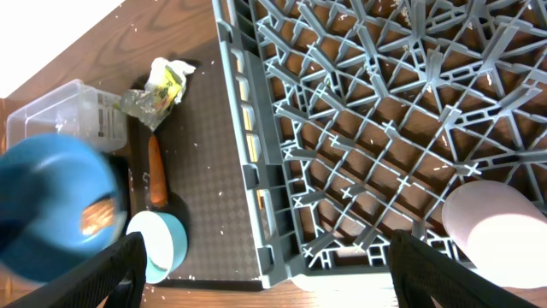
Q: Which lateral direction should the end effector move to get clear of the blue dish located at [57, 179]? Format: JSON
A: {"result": "right"}
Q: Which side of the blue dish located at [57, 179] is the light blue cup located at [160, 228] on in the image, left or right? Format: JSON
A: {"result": "right"}
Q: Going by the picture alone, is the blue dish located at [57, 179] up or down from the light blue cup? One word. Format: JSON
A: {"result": "up"}
